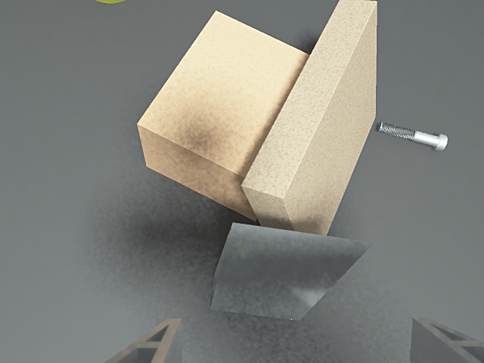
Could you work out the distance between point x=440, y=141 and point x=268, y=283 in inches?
~9.0 in
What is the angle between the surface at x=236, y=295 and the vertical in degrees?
~11°
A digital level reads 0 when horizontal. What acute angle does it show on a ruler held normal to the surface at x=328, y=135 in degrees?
~24°
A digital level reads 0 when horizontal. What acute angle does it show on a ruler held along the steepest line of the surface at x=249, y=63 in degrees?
~0°
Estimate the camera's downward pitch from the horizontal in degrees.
~67°
